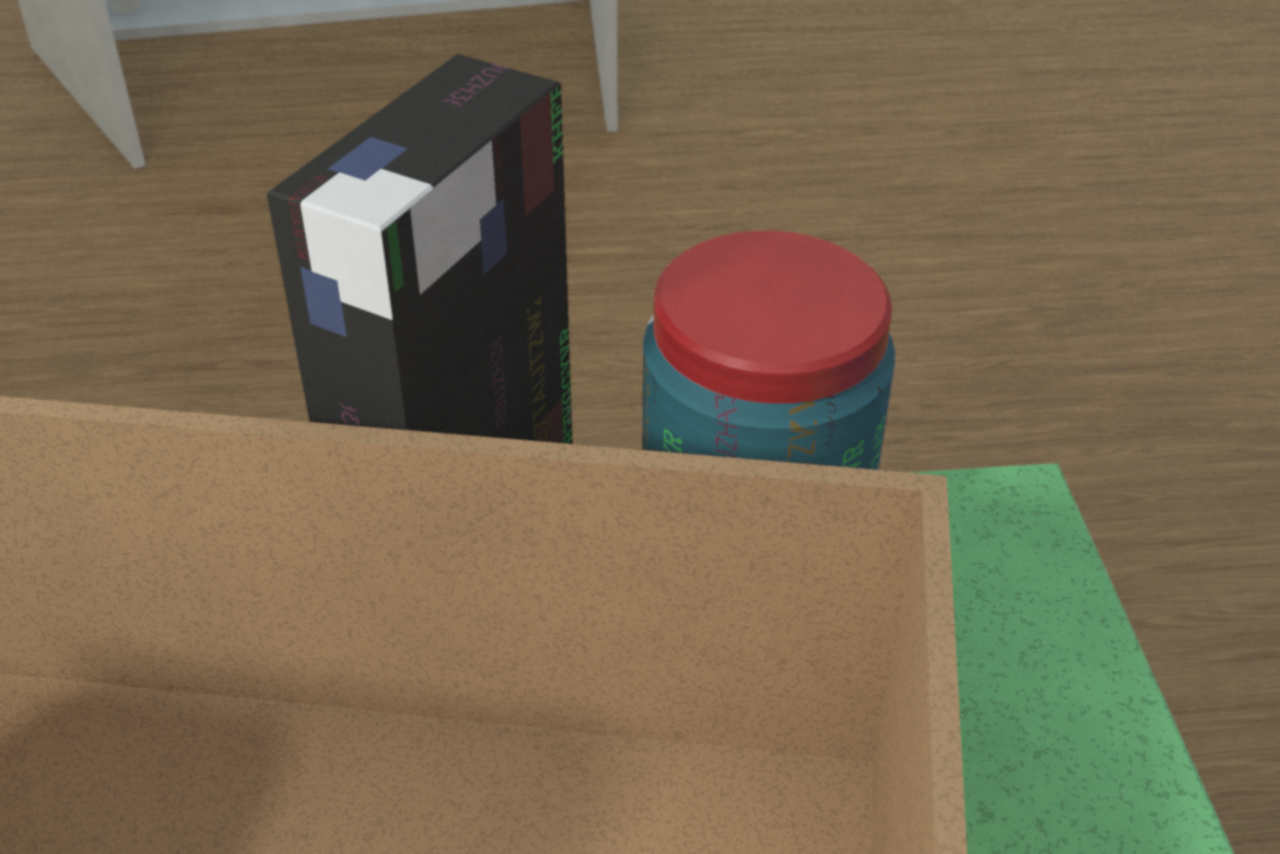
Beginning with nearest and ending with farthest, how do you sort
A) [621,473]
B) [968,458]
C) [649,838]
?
[621,473] → [649,838] → [968,458]

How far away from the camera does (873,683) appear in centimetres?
43.7

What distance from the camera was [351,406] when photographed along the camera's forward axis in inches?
16.34

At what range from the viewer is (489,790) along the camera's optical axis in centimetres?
45.3

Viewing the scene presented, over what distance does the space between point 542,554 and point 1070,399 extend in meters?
1.237

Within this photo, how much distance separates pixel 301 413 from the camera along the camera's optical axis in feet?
5.022

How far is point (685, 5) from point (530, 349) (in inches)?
74.57

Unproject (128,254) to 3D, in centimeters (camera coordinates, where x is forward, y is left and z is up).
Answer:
(174.4, 60.4, 20.4)

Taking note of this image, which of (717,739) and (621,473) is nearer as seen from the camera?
(621,473)

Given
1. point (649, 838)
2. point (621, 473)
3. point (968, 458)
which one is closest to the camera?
point (621, 473)

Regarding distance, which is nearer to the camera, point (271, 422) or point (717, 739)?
point (271, 422)

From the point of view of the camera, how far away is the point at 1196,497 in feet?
4.740

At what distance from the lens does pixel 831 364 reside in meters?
0.421

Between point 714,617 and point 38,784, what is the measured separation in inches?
8.46

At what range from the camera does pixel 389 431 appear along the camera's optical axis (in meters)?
0.401

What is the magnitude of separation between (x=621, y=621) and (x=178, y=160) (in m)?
1.634

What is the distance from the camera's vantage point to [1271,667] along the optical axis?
128.5cm

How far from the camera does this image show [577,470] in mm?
394

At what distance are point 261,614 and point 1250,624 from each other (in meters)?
1.101

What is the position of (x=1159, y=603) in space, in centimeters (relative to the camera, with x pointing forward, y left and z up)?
(134.0, -47.1, -16.0)

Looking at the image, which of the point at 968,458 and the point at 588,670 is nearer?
the point at 588,670

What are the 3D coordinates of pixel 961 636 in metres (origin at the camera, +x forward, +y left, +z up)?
(0.504, -0.110, -0.071)

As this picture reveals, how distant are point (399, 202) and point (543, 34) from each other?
1.875 meters
